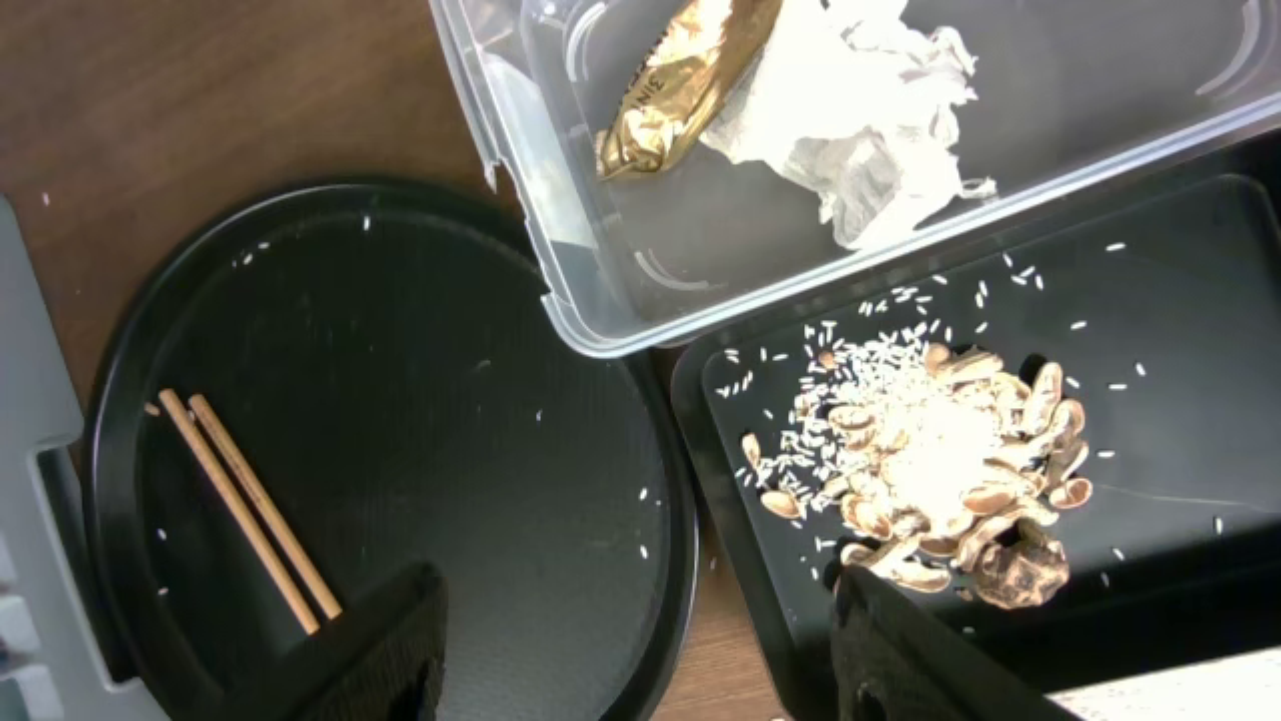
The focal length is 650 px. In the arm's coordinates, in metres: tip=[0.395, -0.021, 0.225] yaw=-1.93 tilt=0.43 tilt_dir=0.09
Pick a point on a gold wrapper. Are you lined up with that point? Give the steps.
Gold wrapper: at (713, 39)
Spot straight below the gripper: (728, 409)
Gap right in the picture ≈ -0.006 m
Gap up in the picture ≈ 0.167 m
Picture right, in the arm's axes = (cos(yaw), sin(yaw)) = (cos(-1.93), sin(-1.93)) = (-0.352, -0.936)
Picture up, in the arm's axes = (-sin(yaw), cos(yaw)) = (0.936, -0.352)
Move = gap right * picture right + gap up * picture up = -0.006 * (-0.352, -0.936) + 0.167 * (0.936, -0.352) = (0.158, -0.053) m
Goal = tip + move = (0.395, -0.021) + (0.158, -0.053) = (0.553, -0.074) m
Length of the move = sqrt(0.158^2 + (-0.053)^2) = 0.167 m
Lined up (within 0.02 m)? 0.167 >= 0.02, so no
